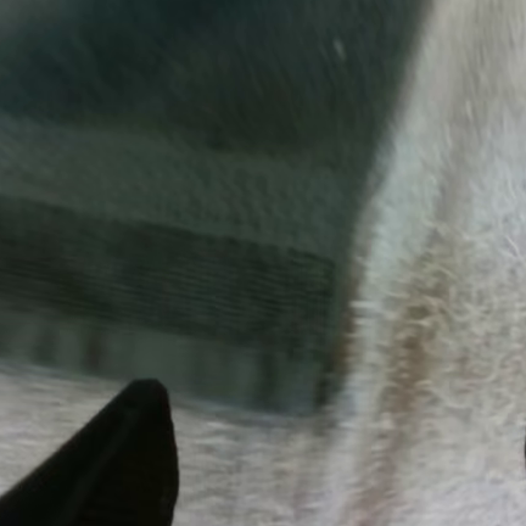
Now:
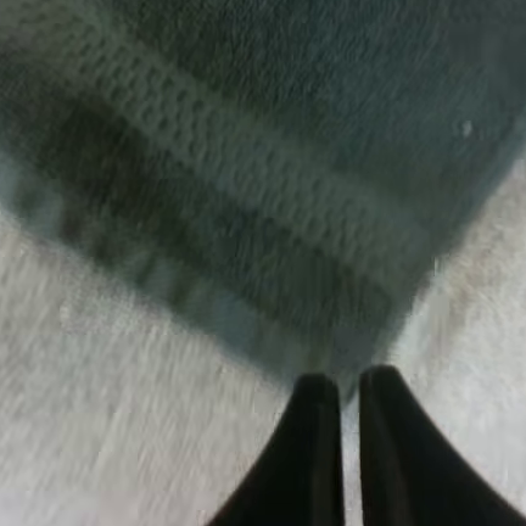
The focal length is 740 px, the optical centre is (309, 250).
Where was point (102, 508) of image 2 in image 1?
out of view
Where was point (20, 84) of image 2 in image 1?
out of view
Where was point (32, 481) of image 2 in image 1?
out of view
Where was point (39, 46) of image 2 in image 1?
out of view
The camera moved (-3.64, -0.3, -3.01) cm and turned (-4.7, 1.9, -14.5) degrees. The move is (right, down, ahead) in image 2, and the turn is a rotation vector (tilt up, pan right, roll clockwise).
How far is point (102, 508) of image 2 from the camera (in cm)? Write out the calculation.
Match in image 1: out of view, so can't triangulate
Depth ≈ 19.7 cm
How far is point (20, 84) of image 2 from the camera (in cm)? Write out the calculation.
Match in image 1: out of view, so can't triangulate
Depth ≈ 13.0 cm
